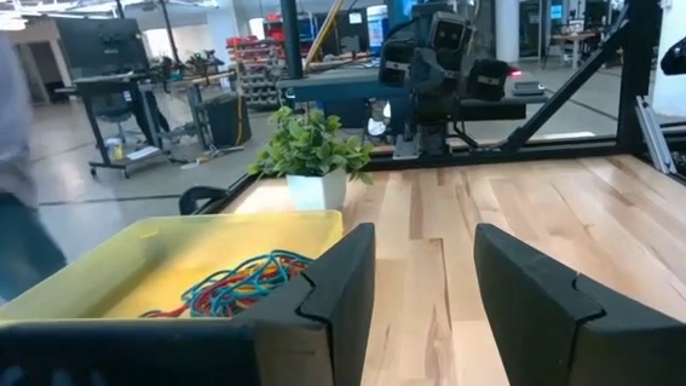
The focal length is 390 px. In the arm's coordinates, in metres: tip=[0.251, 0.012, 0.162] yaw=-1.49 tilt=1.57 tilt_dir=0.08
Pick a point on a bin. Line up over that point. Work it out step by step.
Bin: pixel (183, 268)
Spot straight below the gripper: below the picture
Gap right in the picture ~ -0.243 m
Gap up in the picture ~ 0.252 m
Picture right, in the arm's axes = (cos(yaw), sin(yaw)) = (cos(-1.49), sin(-1.49)) = (0.081, -0.997)
Picture up, in the arm's axes = (-sin(yaw), cos(yaw)) = (0.997, 0.081)
Move = gap right * picture right + gap up * picture up = -0.243 * (0.081, -0.997) + 0.252 * (0.997, 0.081) = (0.232, 0.263) m
New position = tip + move = (0.251, 0.012) + (0.232, 0.263) = (0.483, 0.275) m
Distance to move = sqrt(0.232**2 + 0.263**2) = 0.351 m
Lined up before the move (within 0.02 m)? 0.351 >= 0.02, so no
